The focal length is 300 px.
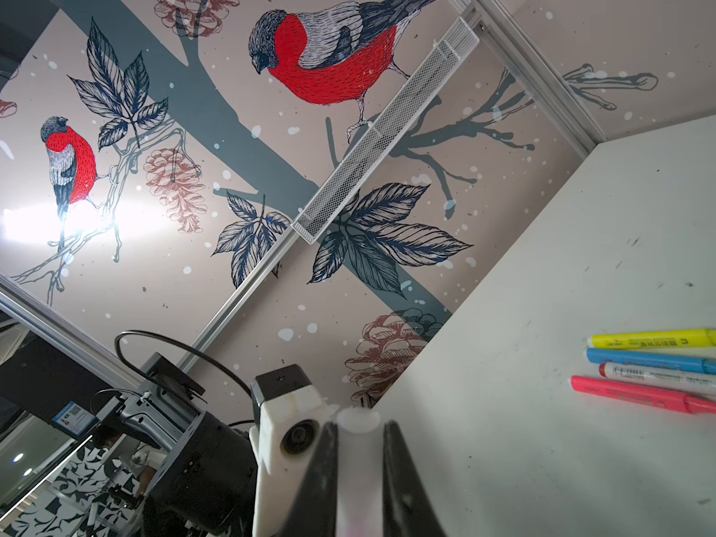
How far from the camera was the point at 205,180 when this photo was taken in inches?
24.81

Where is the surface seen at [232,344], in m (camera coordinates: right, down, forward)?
(-0.284, 0.160, 0.687)

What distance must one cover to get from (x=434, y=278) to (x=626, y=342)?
40.1 cm

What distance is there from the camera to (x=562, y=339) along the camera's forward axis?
38.8 cm

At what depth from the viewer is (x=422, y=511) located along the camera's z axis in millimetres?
62

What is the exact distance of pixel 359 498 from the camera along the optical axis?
0.289ft

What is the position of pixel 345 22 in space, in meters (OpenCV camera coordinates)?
(-0.025, -0.463, 0.597)

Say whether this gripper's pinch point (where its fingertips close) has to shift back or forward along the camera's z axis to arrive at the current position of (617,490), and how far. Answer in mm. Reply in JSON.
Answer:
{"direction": "forward", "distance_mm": 159}

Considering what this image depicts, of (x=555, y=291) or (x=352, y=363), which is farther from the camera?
(x=352, y=363)

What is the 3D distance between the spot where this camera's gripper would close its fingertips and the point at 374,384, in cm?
66.6

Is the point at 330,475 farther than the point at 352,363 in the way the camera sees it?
No

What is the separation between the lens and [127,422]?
1.203 feet

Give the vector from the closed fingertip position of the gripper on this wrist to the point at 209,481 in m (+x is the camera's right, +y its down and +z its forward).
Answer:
(-0.103, 0.089, 0.117)

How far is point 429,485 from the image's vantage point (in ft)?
1.353

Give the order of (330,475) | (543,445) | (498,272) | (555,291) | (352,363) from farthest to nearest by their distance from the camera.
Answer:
(352,363) > (498,272) > (555,291) > (543,445) > (330,475)

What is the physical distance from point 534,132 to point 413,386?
1.870 feet

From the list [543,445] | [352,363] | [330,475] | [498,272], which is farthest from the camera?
[352,363]

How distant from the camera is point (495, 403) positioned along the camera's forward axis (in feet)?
1.345

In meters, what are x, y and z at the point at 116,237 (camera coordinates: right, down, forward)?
(-0.506, -0.061, 0.635)

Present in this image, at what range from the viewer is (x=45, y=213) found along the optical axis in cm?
61.6

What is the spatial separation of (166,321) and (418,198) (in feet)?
2.006

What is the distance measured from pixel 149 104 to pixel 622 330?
2.770ft

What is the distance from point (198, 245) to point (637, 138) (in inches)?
33.64

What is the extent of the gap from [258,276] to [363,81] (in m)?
0.437

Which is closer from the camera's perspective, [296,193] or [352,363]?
[296,193]

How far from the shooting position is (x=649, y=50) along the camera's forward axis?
1.491 ft

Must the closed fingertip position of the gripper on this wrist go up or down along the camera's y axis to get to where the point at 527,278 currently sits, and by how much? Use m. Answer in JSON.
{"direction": "up", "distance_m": 0.034}
